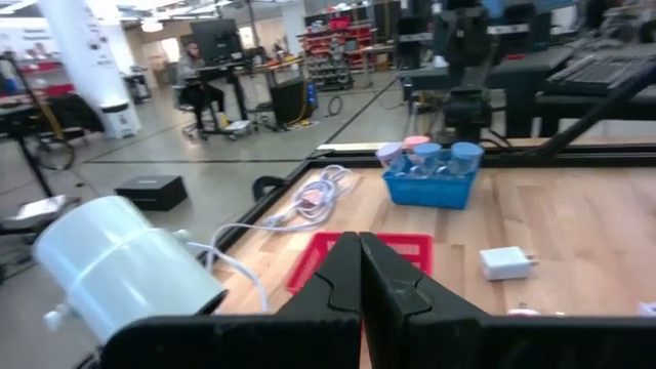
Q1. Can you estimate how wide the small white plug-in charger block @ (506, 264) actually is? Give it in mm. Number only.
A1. 37

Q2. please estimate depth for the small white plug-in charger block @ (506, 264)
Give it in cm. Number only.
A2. 38.7

